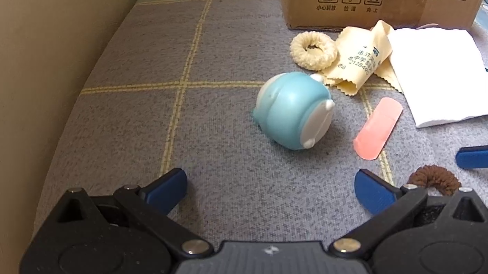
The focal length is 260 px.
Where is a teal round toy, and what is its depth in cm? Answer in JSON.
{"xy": [294, 107], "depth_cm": 13.7}
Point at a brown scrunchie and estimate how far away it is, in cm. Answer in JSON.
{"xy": [434, 176], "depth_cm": 13.9}
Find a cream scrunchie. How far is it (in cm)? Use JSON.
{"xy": [319, 58], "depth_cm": 20.6}
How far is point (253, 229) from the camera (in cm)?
13.2
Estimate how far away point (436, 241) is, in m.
0.05
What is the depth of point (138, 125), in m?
0.17
